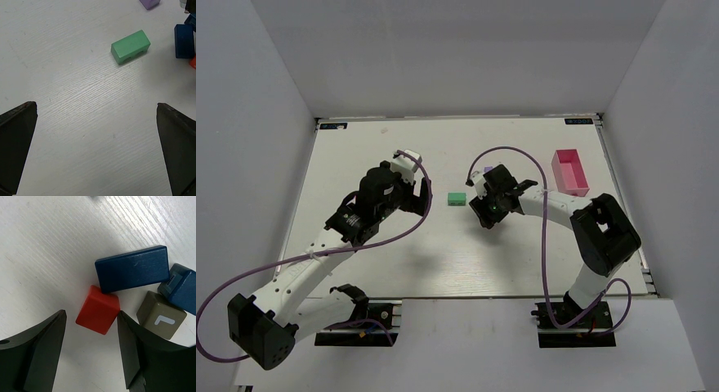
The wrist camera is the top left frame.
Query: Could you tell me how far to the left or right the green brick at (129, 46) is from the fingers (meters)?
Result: For the green brick at (129, 46): 0.048 m to the right.
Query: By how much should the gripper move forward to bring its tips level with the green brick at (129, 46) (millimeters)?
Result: That'd be 188 mm.
